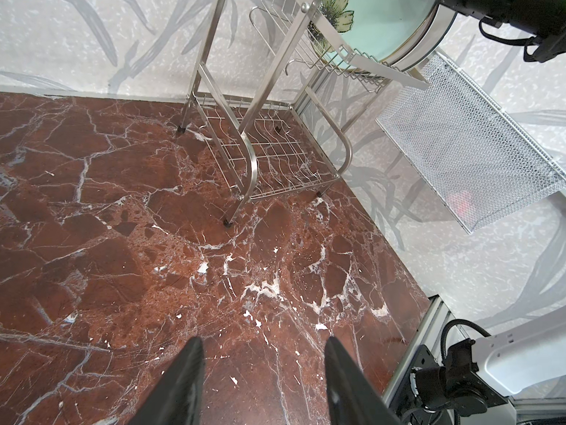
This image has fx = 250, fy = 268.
1. By what amount is the spot at (x=282, y=190) deeper than the spot at (x=107, y=368)?
about 0.341 meters
2. I want to know how far the spot at (x=149, y=367) is from the camera.
about 0.296 meters
3. Camera-to-spot at (x=362, y=382) range?
about 0.073 meters
4. Need depth of the spot at (x=121, y=396) from the camera.
about 0.269 meters
5. What's the spatial distance between the spot at (x=107, y=368) and the spot at (x=60, y=81)?
about 0.470 meters
6. Find out if the spot at (x=89, y=15) is farther than 0.2 meters from the camera
yep
7. What is the depth value of the spot at (x=60, y=81)?
about 0.425 meters
